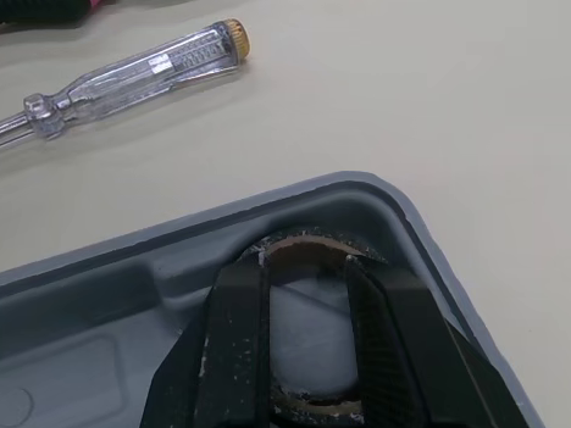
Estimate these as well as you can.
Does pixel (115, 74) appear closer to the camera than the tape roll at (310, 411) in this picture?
no

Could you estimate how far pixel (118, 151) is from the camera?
approximately 13.4 centimeters

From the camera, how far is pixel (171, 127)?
approximately 13.9 centimeters

